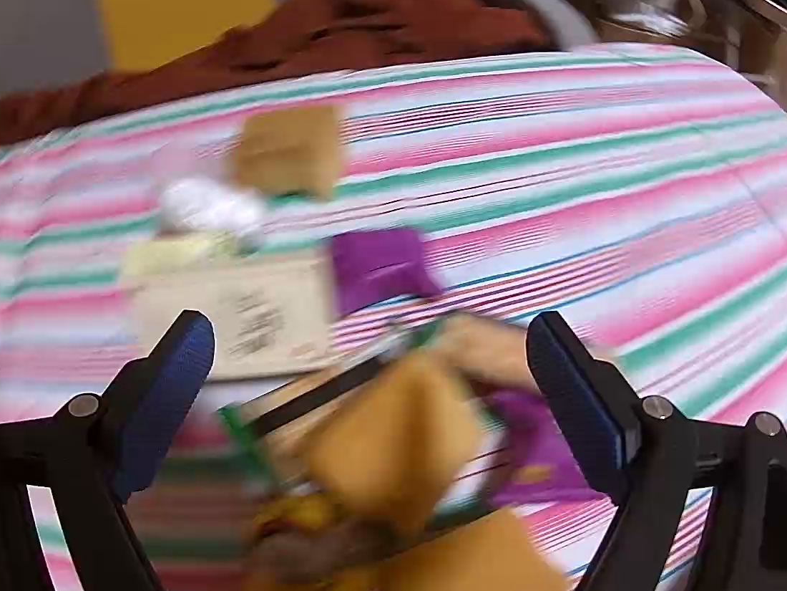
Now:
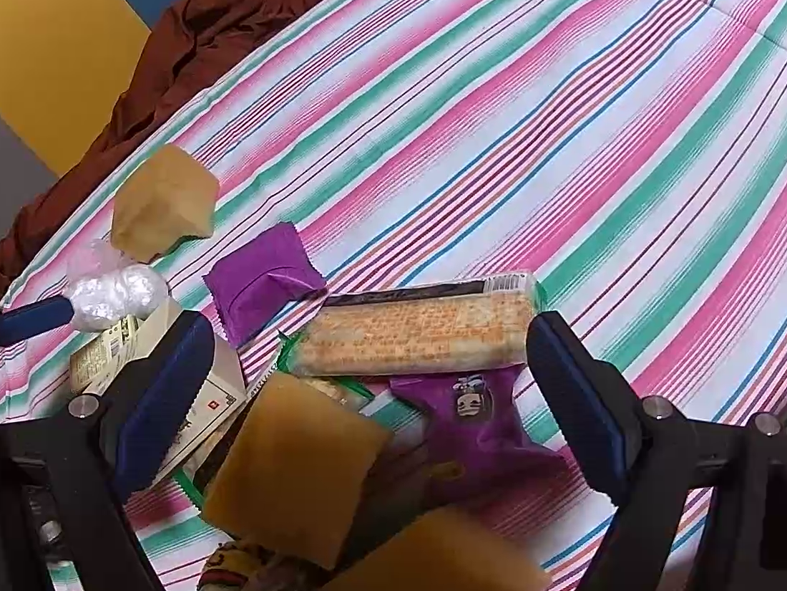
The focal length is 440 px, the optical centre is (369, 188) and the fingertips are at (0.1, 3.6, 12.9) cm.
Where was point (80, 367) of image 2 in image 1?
[144, 257]
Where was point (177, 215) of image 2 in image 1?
[312, 170]
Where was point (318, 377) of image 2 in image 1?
[453, 369]
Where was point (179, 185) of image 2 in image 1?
[325, 146]
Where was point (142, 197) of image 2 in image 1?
[293, 137]
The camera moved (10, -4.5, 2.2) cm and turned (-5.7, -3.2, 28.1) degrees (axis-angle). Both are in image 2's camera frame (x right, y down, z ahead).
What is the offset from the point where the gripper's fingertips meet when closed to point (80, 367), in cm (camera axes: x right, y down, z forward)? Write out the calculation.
Same point in image 1: (144, 257)
Lens distortion: too large to triangulate
Estimated depth ≈ 23.5 cm
Right of the camera ≈ -19.7 cm
Down from the camera ≈ 12.2 cm
From the fingertips = (right, down, depth) − fingertips = (-19.7, 12.2, 23.5) − (0.1, 3.6, 12.9) = (-19.8, 8.6, 10.6) cm
Would closing now pinch that exact spot? no
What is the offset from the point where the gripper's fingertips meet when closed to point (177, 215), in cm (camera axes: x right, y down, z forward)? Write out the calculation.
Same point in image 1: (312, 170)
Lens distortion: too large to triangulate
Estimated depth ≈ 27.7 cm
Right of the camera ≈ -13.0 cm
Down from the camera ≈ 1.9 cm
From the fingertips = (right, down, depth) − fingertips = (-13.0, 1.9, 27.7) − (0.1, 3.6, 12.9) = (-13.1, -1.7, 14.8) cm
Would closing now pinch that exact spot? no
